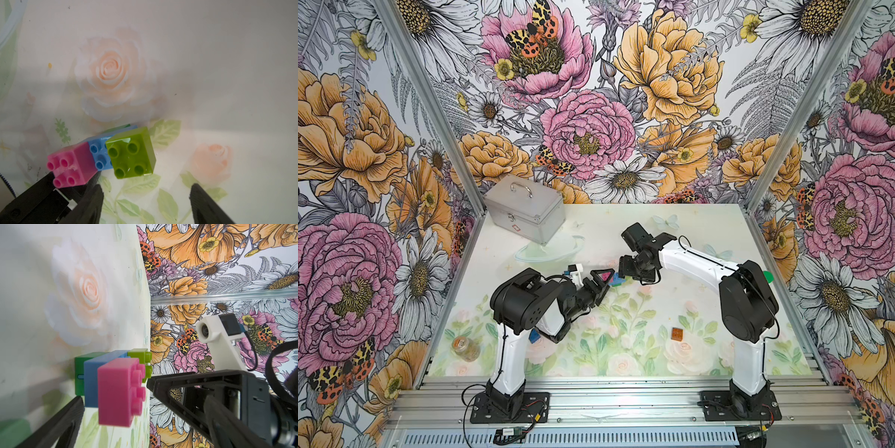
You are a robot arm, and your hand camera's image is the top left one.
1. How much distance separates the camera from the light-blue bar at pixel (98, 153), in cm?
12.0 cm.
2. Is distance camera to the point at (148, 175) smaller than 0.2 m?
Yes.
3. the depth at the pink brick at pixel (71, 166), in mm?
109 mm.
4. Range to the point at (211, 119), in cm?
13.5 cm.
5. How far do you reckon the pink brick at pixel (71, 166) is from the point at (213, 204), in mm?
113 mm.
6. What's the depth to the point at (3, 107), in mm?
202 mm.
